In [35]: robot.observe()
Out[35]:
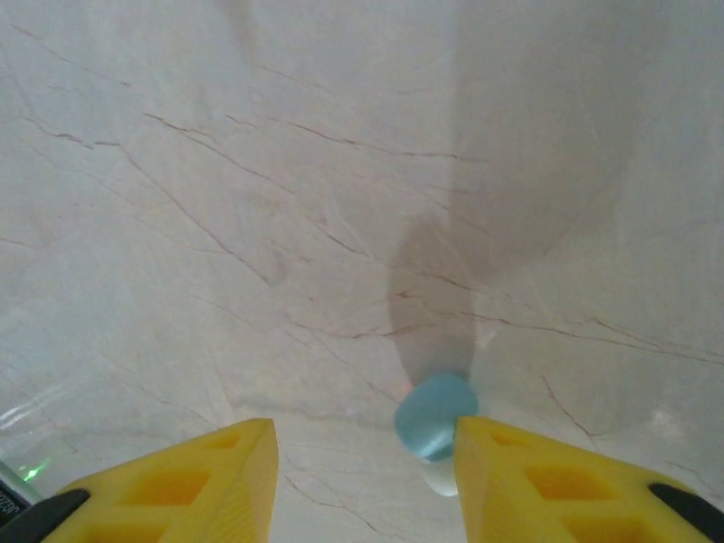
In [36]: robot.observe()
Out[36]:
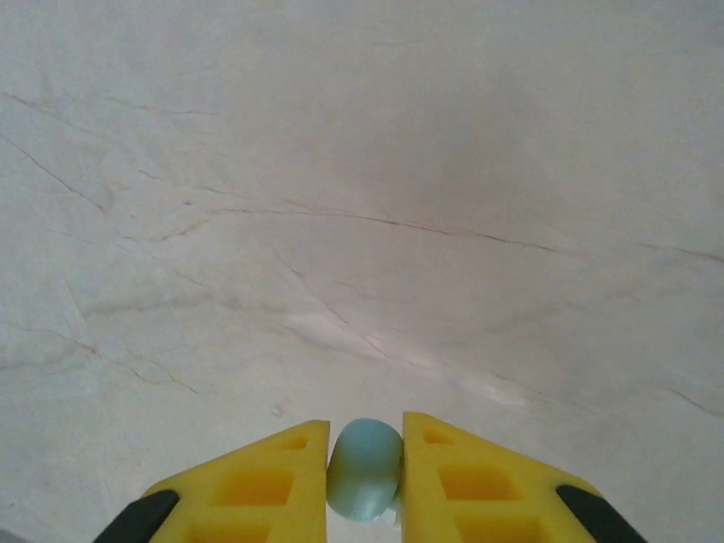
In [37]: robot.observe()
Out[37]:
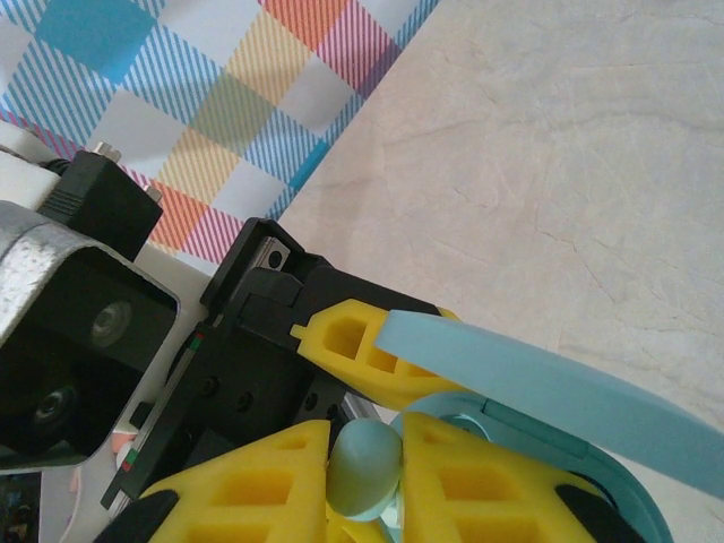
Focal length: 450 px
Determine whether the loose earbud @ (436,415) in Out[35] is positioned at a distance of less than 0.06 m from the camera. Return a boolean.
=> False
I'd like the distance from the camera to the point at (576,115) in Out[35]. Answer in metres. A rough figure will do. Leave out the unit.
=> 0.07
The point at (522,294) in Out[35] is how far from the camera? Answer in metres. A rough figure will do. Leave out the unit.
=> 0.09
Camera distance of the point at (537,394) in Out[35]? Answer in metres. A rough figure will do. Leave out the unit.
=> 0.10
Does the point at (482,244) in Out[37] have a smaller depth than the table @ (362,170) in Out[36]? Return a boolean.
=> False
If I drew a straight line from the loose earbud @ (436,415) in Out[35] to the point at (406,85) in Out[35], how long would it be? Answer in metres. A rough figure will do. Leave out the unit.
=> 0.07
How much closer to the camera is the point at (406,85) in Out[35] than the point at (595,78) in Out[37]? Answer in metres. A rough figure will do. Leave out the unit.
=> 0.31
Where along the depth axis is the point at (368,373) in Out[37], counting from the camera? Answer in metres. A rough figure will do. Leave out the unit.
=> 0.11
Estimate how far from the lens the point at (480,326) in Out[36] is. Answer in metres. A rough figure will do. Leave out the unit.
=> 0.15
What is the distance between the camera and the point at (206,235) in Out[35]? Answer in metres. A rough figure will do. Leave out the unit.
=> 0.12
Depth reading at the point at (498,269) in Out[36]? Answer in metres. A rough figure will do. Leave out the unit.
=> 0.14
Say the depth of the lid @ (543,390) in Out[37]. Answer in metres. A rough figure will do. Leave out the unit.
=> 0.06
